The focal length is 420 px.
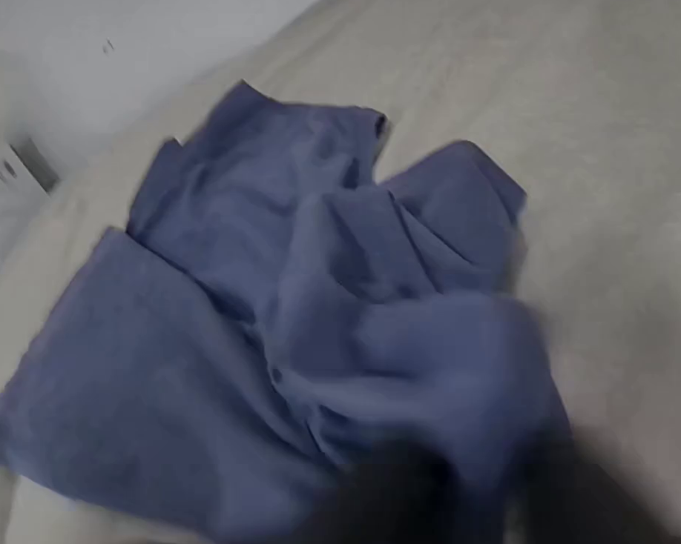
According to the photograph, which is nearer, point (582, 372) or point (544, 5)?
point (582, 372)

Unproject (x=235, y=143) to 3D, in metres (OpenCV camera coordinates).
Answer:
(-0.107, -0.119, 0.397)

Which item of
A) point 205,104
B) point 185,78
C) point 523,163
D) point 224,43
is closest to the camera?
point 523,163

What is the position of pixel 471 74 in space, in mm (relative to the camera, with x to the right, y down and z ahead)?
(90, -146, 276)

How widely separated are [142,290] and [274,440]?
0.600 ft

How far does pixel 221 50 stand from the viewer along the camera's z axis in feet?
3.616

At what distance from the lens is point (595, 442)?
107mm

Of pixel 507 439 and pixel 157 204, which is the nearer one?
pixel 507 439

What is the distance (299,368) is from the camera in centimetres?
15.4

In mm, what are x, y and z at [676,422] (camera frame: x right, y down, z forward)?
(96, 50, 93)

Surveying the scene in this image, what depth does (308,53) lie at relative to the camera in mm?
566

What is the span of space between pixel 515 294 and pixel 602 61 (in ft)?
0.591

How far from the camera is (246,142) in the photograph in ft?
1.270

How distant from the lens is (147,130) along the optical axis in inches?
34.22

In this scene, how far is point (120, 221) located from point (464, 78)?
44.5 centimetres

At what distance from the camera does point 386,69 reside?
36.7 cm

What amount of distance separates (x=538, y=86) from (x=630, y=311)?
173mm

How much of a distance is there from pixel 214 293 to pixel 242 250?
32 mm

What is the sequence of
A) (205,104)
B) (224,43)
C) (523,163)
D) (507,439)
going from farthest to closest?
(224,43) > (205,104) > (523,163) > (507,439)

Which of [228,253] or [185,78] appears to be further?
[185,78]

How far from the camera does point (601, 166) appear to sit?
0.541ft

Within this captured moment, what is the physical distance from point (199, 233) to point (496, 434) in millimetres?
276

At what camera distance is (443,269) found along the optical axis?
163 mm
